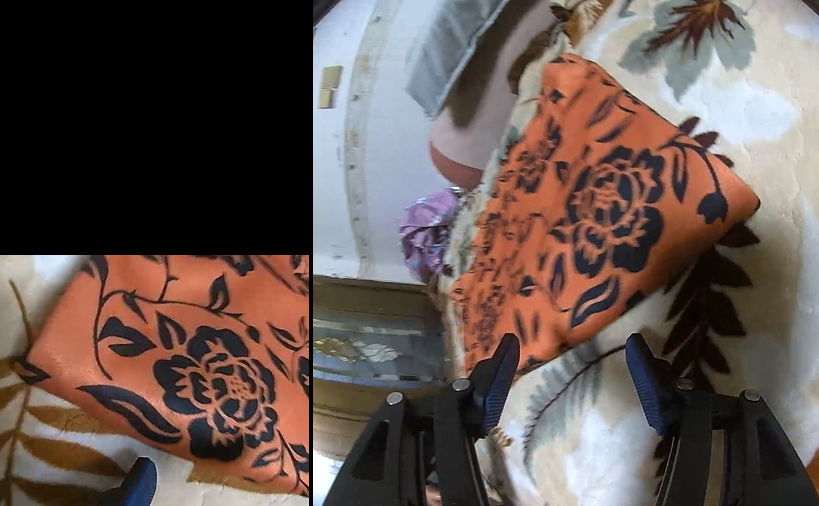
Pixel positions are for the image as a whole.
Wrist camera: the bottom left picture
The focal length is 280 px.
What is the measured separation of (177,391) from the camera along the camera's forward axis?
0.405ft

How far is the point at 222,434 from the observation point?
12.7 centimetres

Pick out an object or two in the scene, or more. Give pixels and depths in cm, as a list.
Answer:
- orange cloth [236, 331]: 15.6 cm

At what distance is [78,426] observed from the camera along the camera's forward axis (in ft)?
0.394

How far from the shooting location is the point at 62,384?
11.1 centimetres

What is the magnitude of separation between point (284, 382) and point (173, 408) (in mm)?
80

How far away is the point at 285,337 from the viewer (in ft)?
0.571

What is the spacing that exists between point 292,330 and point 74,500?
177 millimetres

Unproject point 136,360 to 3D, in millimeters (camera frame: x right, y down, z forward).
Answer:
(-8, -9, 121)

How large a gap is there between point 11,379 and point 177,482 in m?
0.093

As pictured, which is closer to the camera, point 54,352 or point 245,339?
point 54,352

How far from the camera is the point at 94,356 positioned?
114 mm

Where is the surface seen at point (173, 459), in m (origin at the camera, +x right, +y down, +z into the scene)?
(0.009, 0.040, 0.137)

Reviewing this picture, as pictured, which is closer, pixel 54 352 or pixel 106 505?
pixel 106 505

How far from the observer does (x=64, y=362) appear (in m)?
0.110

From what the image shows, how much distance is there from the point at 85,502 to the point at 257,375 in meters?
0.111

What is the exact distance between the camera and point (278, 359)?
0.163m

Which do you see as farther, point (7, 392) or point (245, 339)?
point (245, 339)
